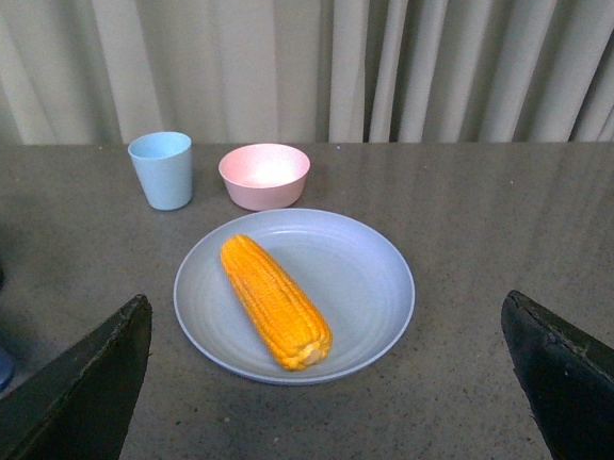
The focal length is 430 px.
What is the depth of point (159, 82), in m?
0.67
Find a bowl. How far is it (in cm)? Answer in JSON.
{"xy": [263, 173], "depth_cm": 61.3}
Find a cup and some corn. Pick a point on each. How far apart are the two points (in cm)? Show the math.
Cup: at (160, 169), depth: about 51.2 cm
Corn: at (274, 298), depth: about 35.6 cm
Gap across the image: about 18.9 cm
Depth gap = 51.2 - 35.6 = 15.6 cm
Distance = sqrt(gap across the image^2 + depth gap^2) = sqrt(18.9^2 + 15.6^2) = 24.5 cm
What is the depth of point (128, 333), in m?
0.09
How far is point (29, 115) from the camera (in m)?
0.71
